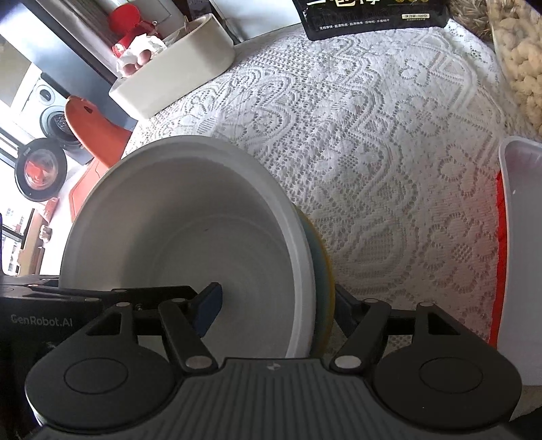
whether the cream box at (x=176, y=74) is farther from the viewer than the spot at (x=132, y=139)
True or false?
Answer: false
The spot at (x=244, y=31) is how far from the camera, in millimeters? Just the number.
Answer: 1236
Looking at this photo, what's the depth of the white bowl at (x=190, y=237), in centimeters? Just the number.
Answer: 15.2
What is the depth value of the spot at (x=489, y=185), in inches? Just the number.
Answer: 6.0
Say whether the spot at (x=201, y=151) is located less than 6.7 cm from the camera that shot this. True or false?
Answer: false
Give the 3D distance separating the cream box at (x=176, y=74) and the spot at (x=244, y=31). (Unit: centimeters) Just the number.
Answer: 131.6
